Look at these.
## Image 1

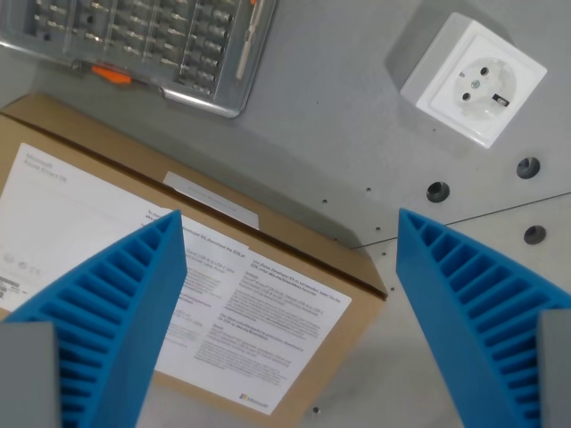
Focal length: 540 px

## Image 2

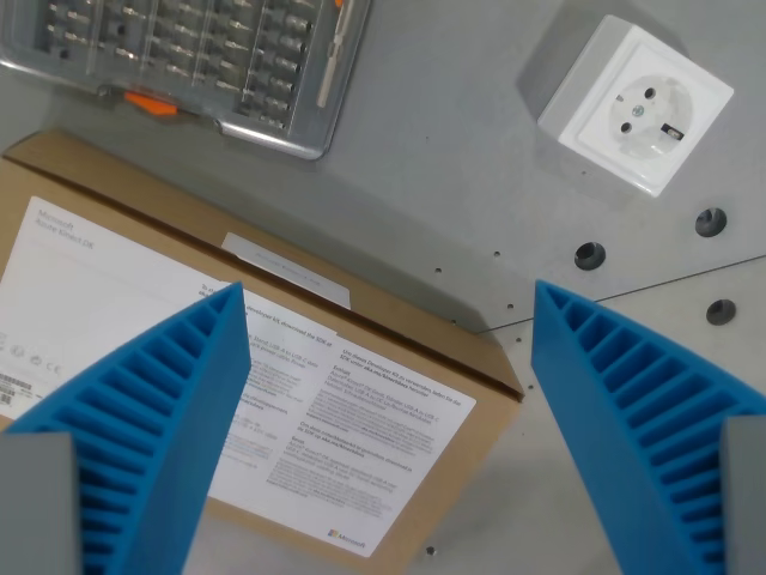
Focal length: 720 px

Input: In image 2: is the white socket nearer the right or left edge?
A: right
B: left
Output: A
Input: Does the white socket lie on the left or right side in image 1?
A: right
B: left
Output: A
